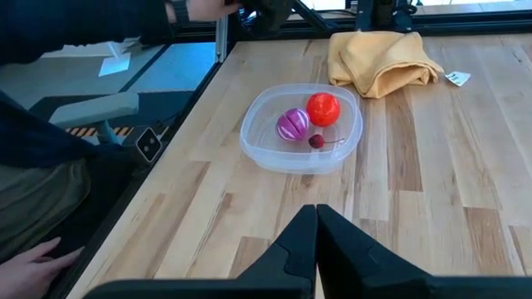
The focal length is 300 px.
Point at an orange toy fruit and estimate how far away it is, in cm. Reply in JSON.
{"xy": [324, 104], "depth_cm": 46.0}
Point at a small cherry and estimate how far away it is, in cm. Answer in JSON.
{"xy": [315, 140], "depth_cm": 44.8}
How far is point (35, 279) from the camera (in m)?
0.359
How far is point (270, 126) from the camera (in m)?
0.516
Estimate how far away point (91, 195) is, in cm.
49.1
